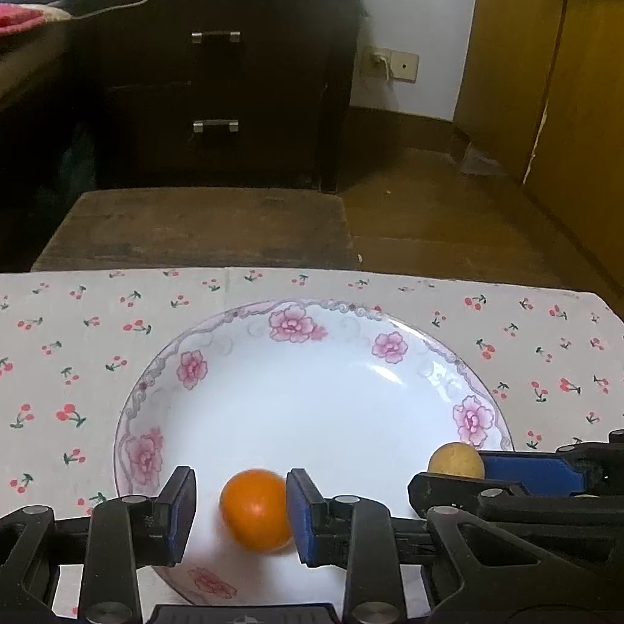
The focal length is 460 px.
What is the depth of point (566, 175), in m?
0.717
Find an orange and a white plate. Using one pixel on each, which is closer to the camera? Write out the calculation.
Orange: at (254, 495), depth ≈ 17.8 cm
White plate: at (338, 390), depth ≈ 24.7 cm
Depths: 17.8 < 24.7
Closer: orange
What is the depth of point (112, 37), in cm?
67.0
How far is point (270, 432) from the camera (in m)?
0.230
